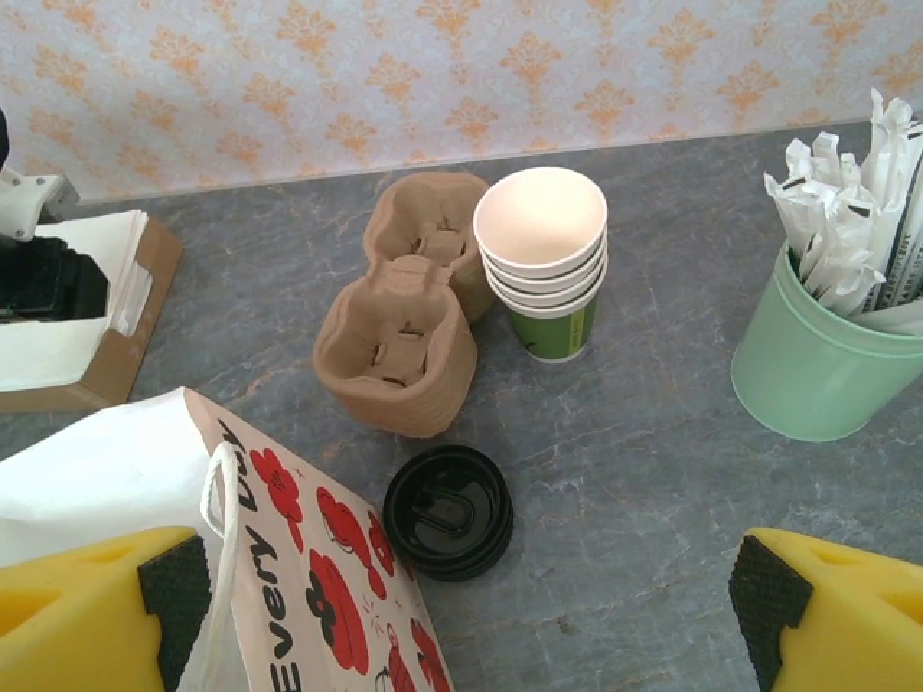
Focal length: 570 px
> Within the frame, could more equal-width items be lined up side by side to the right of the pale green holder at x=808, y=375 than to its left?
no
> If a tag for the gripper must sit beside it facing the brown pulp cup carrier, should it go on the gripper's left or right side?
left
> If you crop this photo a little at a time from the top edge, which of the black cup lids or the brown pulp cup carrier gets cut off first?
the brown pulp cup carrier
